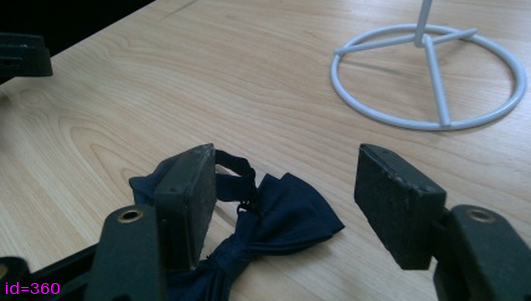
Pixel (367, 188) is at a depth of 9.4 centimeters.
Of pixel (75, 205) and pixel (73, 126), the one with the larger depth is pixel (73, 126).
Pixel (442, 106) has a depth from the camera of 17.5 centimeters.
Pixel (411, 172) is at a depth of 7.8 centimeters.
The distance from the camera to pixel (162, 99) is 25.2 centimeters.
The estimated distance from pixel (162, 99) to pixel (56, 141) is 9.7 centimeters.
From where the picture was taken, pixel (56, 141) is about 23.8 centimeters away.
